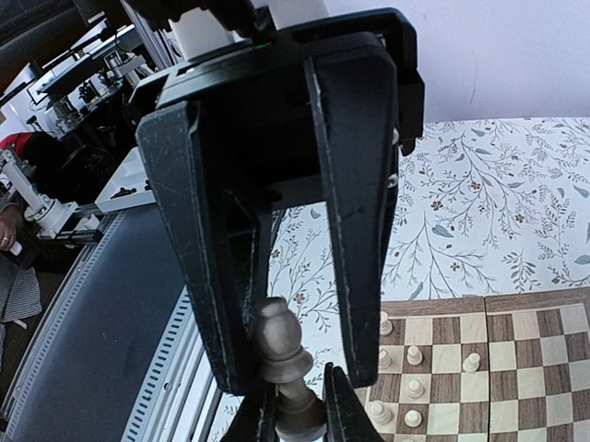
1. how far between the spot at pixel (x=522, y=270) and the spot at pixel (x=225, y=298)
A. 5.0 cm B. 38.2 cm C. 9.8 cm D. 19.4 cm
B. 38.2 cm
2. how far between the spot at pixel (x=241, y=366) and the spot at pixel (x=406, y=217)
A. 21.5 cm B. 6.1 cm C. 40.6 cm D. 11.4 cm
C. 40.6 cm
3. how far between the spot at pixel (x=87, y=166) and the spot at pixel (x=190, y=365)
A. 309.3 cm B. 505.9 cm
A. 309.3 cm
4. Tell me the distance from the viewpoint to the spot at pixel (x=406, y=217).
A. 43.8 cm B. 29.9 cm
A. 43.8 cm
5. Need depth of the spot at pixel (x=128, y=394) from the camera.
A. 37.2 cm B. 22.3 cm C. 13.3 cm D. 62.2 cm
A. 37.2 cm
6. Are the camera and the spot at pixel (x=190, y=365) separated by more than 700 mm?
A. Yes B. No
B. No
